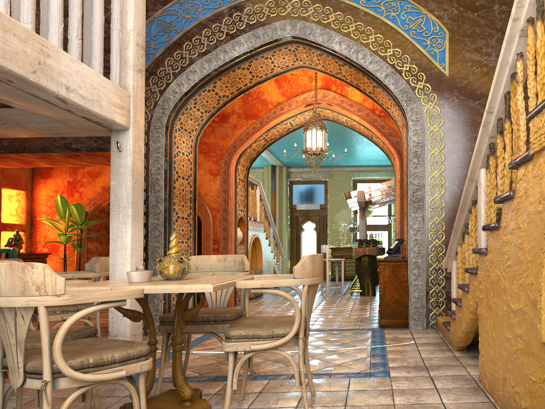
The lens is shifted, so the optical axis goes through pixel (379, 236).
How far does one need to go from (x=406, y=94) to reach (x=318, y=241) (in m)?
11.8

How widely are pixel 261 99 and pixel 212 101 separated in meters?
2.59

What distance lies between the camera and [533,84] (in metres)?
2.89

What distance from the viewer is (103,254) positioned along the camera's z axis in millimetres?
10397

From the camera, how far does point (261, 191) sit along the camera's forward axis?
1260 cm

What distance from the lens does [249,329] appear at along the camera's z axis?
3114 millimetres

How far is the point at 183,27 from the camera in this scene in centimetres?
680

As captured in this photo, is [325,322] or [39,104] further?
[325,322]

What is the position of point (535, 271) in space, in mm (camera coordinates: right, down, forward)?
(891, 201, 2613)

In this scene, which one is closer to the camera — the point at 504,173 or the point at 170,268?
the point at 170,268

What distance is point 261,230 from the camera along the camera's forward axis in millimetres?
12251

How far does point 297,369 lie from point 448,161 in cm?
450

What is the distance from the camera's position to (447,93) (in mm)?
6843

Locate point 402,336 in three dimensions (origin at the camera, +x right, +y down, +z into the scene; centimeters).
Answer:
(31, 135, 617)

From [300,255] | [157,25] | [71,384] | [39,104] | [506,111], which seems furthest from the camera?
[300,255]

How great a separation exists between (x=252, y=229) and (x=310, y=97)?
142 inches

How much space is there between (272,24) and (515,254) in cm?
559

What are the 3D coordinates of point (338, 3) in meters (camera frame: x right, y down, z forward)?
(-0.72, -3.53, 6.85)

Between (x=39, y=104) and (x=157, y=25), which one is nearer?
(x=39, y=104)

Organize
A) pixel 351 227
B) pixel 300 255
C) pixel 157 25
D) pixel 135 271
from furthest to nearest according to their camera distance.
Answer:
pixel 300 255 → pixel 351 227 → pixel 157 25 → pixel 135 271

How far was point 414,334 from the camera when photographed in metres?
6.31

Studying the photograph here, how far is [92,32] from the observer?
4158 mm

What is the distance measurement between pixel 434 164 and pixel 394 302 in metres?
2.15
